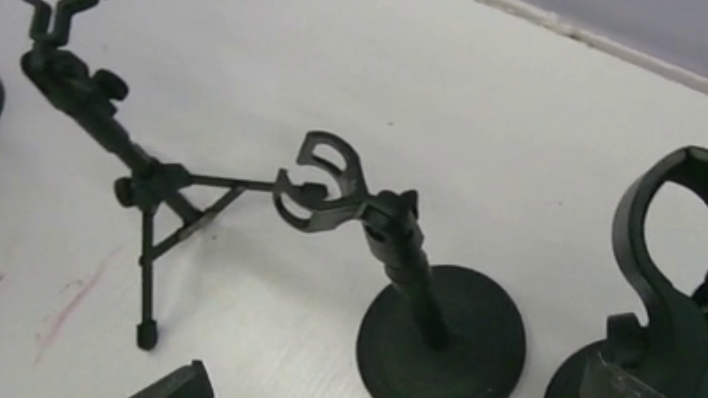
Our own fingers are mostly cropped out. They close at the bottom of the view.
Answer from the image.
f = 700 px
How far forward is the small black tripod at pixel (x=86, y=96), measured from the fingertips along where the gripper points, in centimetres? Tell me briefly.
25.9 cm or so.
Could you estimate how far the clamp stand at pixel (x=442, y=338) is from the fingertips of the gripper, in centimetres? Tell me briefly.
About 30.4 cm.
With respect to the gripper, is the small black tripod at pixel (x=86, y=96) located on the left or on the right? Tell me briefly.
Left, judging by the image.
